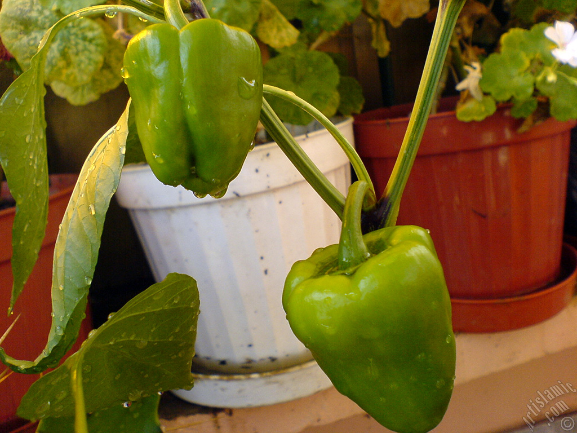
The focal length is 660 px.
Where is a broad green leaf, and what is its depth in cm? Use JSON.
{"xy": [127, 353], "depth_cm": 29.1}
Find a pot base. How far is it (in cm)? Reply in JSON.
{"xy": [256, 387], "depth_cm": 61.6}
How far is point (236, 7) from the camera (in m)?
0.522
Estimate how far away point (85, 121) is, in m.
0.752
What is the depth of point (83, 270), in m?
0.239
